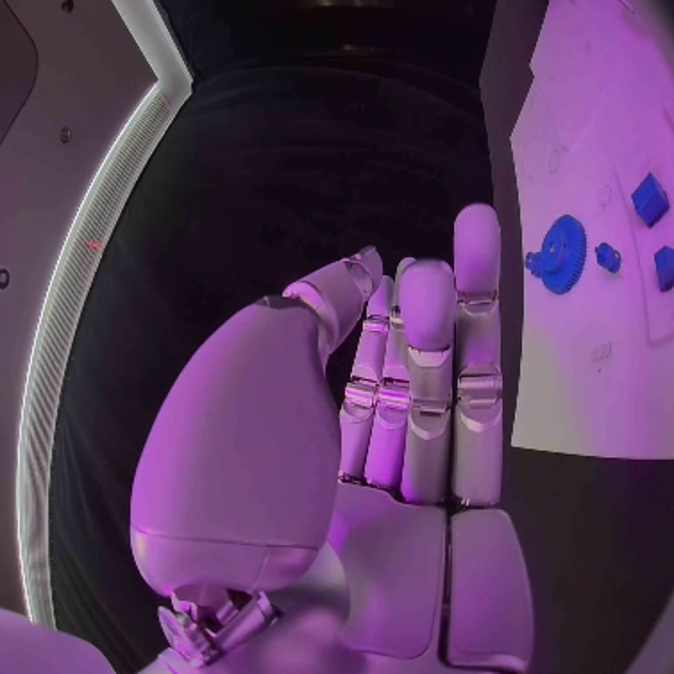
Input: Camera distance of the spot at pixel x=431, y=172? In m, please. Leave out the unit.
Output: 0.707
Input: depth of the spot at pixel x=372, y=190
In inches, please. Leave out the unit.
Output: 28.9
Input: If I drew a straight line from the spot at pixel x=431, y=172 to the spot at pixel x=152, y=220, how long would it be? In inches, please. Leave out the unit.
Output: 47.5
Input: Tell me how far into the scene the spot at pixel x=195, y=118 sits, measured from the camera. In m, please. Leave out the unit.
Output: 1.023
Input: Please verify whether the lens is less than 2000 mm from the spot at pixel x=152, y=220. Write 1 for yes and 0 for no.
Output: 1
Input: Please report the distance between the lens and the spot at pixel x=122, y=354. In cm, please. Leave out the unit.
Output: 78.8
